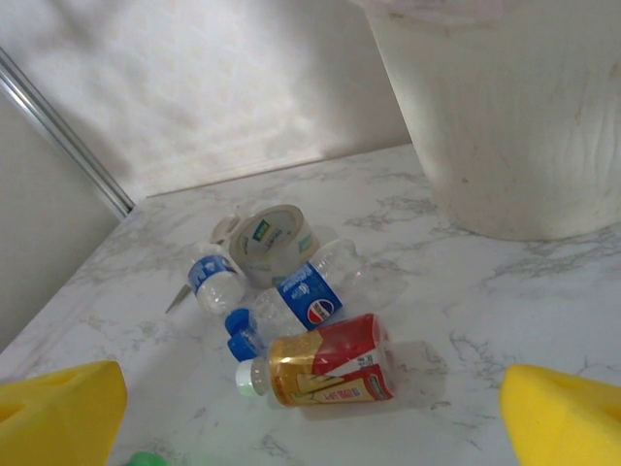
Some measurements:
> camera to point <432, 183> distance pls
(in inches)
16.1 inches
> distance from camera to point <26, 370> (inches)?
21.4 inches
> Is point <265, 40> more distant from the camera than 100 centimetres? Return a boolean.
false
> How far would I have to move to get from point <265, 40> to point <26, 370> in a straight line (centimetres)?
58.1 centimetres
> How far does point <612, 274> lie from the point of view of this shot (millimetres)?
302 millimetres
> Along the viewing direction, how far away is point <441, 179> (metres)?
0.375 metres
